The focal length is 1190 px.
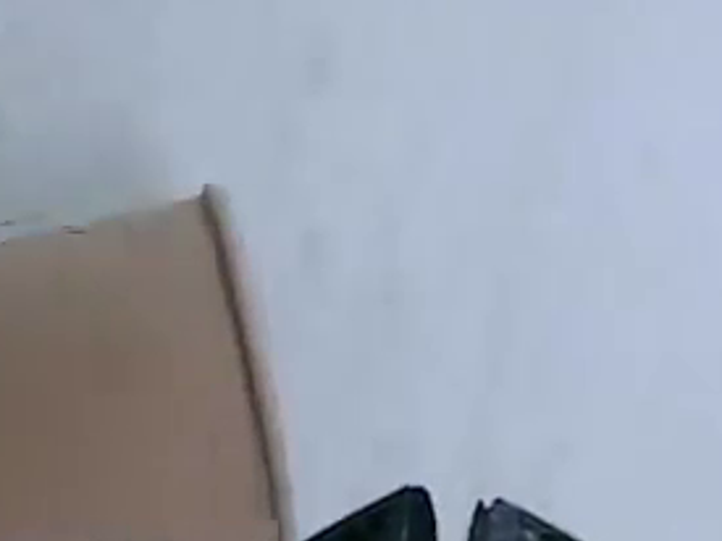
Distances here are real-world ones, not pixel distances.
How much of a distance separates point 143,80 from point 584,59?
106mm

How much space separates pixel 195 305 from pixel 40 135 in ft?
0.278

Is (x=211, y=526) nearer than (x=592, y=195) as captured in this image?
Yes

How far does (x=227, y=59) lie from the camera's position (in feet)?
0.910

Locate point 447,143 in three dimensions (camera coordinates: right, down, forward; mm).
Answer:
(21, -30, 284)

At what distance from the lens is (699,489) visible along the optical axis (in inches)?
11.31

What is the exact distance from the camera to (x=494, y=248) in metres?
0.284

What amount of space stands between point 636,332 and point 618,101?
0.057m

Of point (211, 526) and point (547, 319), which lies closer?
point (211, 526)

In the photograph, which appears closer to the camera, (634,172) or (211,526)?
(211,526)

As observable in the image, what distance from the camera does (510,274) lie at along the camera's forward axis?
284 mm

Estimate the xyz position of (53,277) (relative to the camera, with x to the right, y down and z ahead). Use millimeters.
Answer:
(-51, 1, 205)

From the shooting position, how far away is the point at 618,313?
0.288 m

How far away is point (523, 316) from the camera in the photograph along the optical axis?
0.283 m

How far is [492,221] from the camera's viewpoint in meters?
0.284

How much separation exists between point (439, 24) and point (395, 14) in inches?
0.43

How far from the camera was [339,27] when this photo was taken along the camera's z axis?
283 millimetres

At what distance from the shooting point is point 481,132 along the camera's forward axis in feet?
0.939

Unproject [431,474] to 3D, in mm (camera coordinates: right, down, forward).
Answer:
(16, 47, 275)

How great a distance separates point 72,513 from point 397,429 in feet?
0.298

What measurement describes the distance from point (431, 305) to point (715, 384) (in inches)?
2.97
